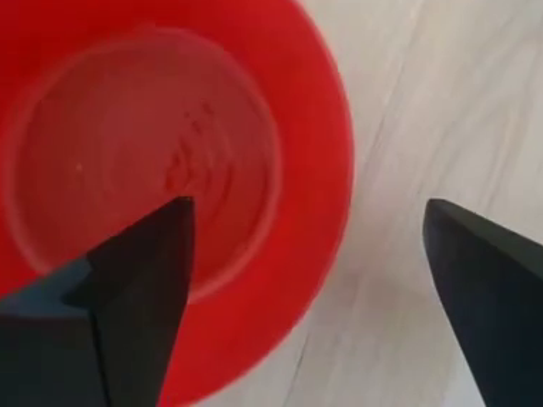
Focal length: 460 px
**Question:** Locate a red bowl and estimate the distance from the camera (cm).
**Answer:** <99, 138>, 17 centimeters

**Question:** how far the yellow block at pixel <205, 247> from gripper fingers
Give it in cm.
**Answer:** yellow block not visible

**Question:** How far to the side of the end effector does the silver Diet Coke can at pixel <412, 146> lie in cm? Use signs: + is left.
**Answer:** can't see any silver Diet Coke can

